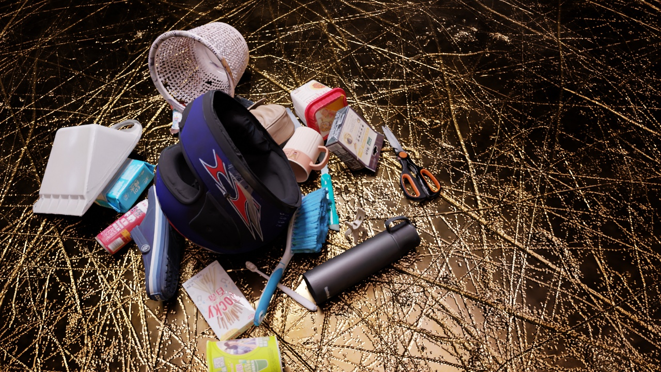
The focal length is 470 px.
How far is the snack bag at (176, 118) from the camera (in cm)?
122.8
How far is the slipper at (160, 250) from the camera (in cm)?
98.4
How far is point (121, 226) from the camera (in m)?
1.01
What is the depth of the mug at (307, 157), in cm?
109.5
